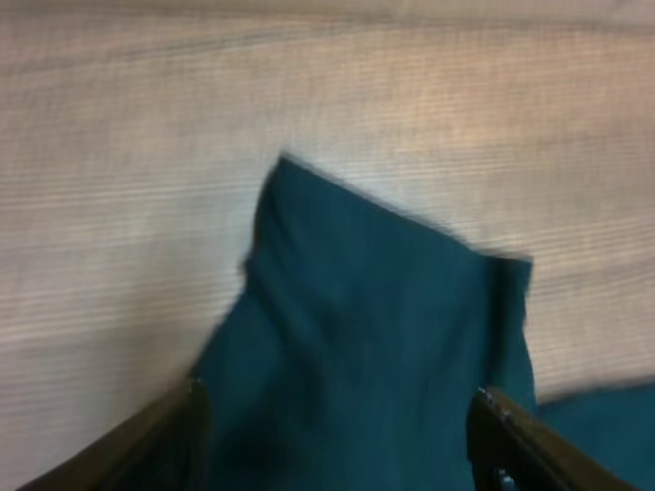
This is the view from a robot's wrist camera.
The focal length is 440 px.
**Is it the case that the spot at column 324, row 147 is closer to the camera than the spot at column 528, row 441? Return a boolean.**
False

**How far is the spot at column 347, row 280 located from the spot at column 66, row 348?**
134 mm.

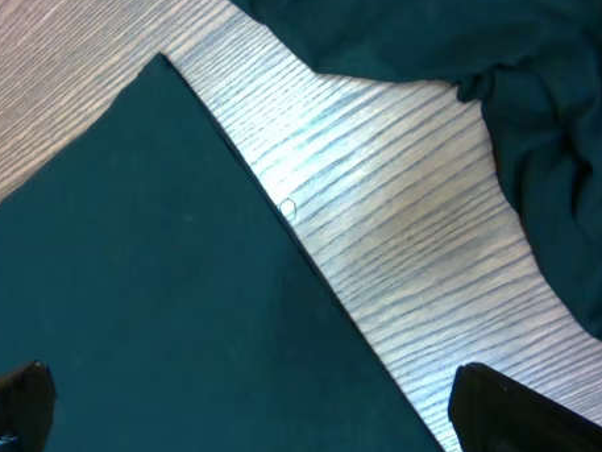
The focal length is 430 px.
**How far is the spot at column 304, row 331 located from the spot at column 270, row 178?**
106 mm.

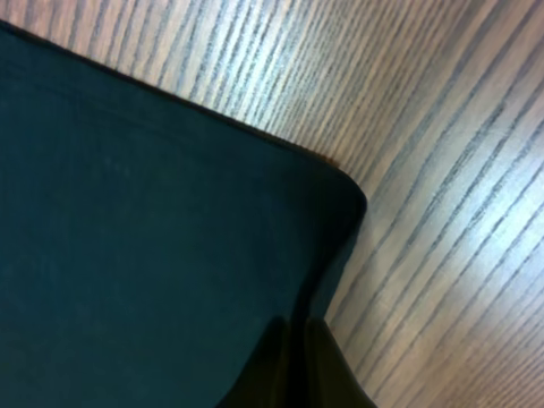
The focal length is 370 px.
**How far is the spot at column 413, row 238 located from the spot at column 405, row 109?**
58 mm.

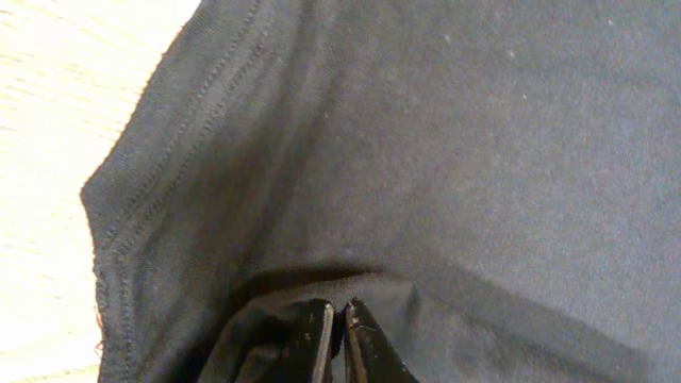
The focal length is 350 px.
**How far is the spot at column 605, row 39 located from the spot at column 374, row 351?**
172 mm.

